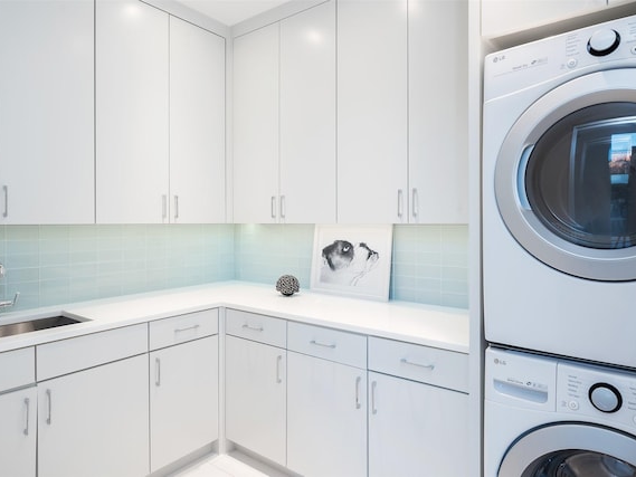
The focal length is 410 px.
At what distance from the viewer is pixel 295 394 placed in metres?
2.04

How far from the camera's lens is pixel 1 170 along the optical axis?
1744mm

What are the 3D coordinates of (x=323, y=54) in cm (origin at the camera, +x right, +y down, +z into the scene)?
(3, -105, 230)

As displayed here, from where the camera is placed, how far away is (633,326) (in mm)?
1125

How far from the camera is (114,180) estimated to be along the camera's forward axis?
216 centimetres

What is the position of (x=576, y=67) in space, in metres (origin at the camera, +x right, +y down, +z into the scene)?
(0.74, -0.49, 1.18)

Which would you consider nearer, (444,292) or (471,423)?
(471,423)

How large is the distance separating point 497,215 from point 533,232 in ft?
0.40

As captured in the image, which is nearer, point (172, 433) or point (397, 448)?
point (397, 448)

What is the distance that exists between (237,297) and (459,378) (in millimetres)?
1411

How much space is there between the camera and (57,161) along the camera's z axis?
1927 millimetres

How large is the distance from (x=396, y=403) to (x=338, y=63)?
176 centimetres

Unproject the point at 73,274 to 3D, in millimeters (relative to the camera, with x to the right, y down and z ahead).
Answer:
(-1406, 205, 2288)

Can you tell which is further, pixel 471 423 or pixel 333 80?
pixel 333 80

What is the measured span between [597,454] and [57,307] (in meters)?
2.42

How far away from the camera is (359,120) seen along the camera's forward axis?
2185mm

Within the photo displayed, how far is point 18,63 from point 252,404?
202cm

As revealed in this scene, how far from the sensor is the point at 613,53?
113 cm

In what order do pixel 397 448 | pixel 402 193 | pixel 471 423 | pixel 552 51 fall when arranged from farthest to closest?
pixel 402 193 → pixel 397 448 → pixel 471 423 → pixel 552 51

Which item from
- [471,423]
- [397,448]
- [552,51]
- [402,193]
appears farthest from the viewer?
[402,193]

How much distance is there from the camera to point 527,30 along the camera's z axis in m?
1.36

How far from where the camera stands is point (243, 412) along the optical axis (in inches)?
89.4

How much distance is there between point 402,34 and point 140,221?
5.64 ft
